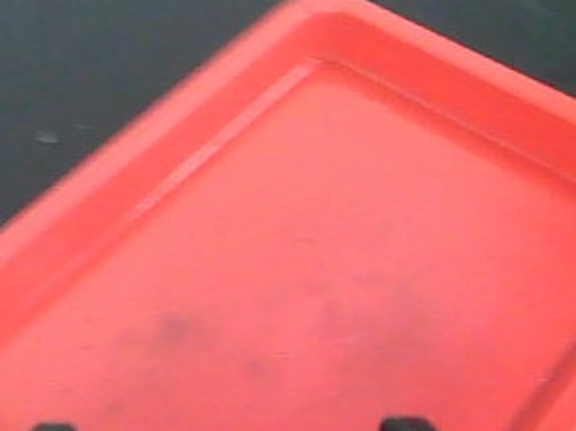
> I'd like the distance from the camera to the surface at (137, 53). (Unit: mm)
620 millimetres from the camera.
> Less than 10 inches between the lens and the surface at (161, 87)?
No
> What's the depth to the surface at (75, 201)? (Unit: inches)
The depth is 19.5 inches.
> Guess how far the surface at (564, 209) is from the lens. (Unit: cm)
Maybe 52.4 centimetres.
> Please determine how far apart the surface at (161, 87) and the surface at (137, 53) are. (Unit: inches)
1.5 inches or so.
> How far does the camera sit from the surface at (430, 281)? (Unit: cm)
The camera is 49.4 centimetres from the surface at (430, 281).
